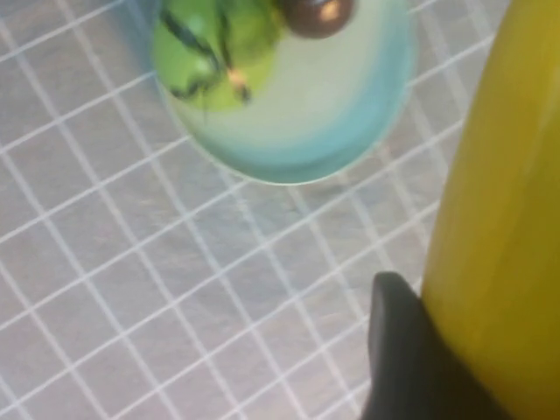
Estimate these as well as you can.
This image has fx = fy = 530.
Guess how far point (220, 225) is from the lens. Approximately 39.2 centimetres
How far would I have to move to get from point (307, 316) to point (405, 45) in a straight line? Approximately 22.5 centimetres
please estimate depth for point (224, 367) Approximately 40.2 centimetres
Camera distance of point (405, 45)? Approximately 41.7 centimetres
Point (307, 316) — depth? Approximately 41.8 centimetres
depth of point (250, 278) Approximately 40.2 centimetres
